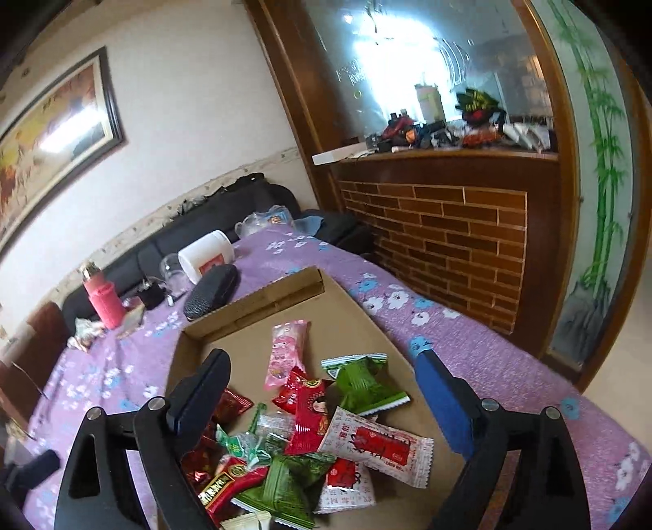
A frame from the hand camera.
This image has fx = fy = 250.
the white-and-red packet at [379, 447] depth from viewpoint: 12 centimetres.
farther target (the spot at [234, 269], the red packet at [310, 404]): The spot at [234, 269].
the white jar at [208, 259] depth from viewpoint: 49 centimetres.
camera depth of the snacks at [310, 432]: 14 centimetres.
